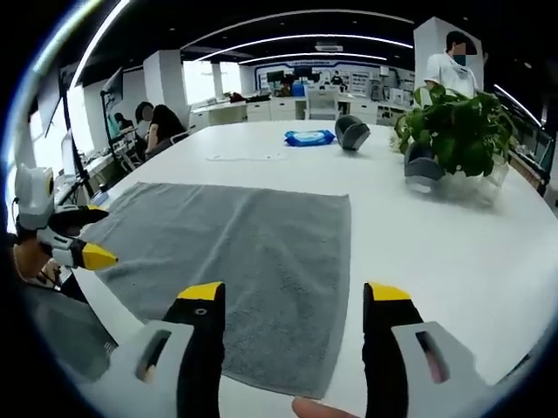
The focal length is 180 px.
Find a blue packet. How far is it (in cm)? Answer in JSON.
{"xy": [309, 138], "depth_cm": 62.7}
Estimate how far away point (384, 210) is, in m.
0.318
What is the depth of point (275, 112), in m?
2.579
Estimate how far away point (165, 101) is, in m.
2.942
